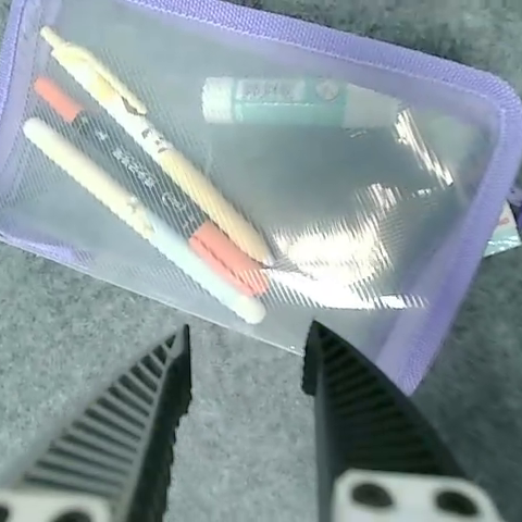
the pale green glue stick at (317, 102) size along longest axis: 0.088 m.
